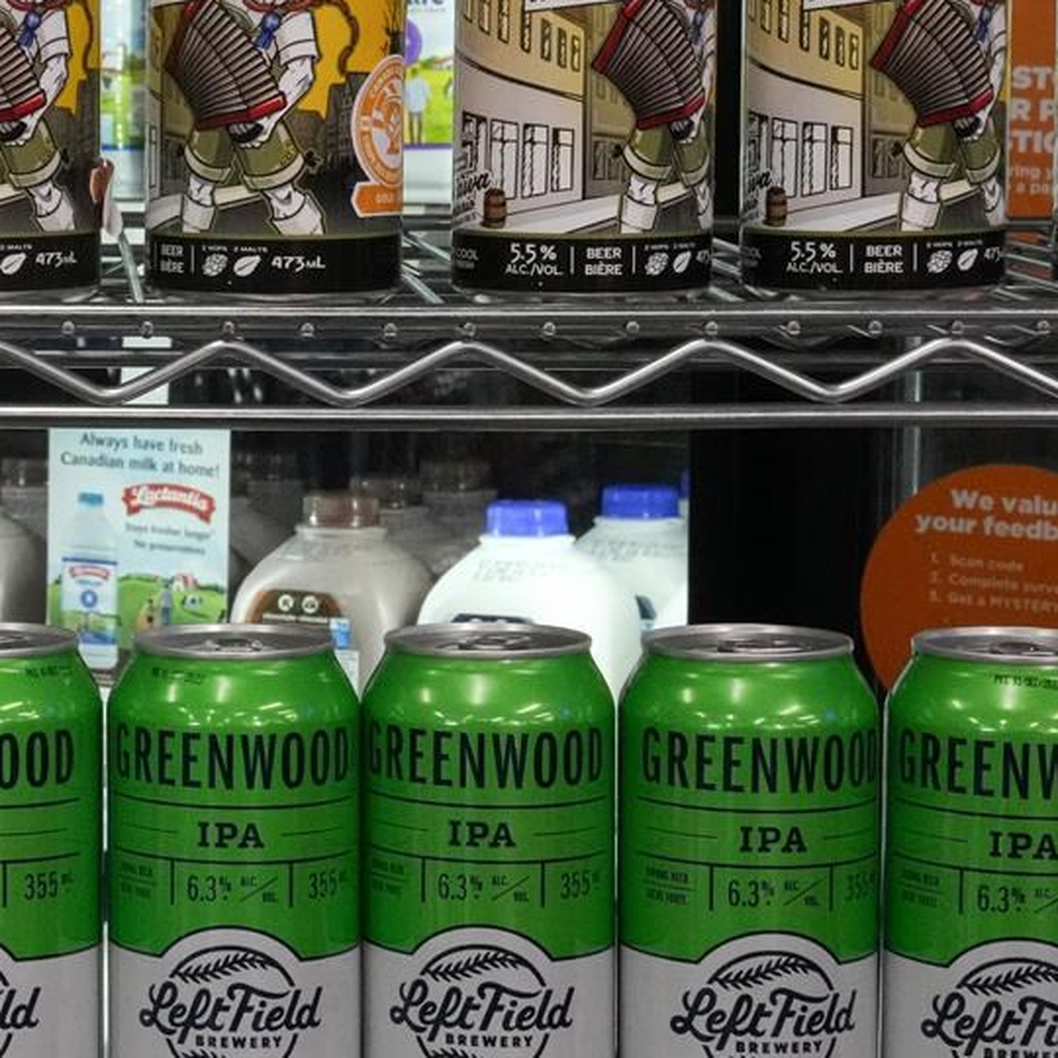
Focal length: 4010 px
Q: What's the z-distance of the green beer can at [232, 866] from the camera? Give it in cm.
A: roughly 101.1 cm
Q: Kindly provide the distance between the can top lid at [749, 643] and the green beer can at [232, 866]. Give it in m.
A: roughly 0.149 m
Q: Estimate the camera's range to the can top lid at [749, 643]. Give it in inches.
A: roughly 40.9 in
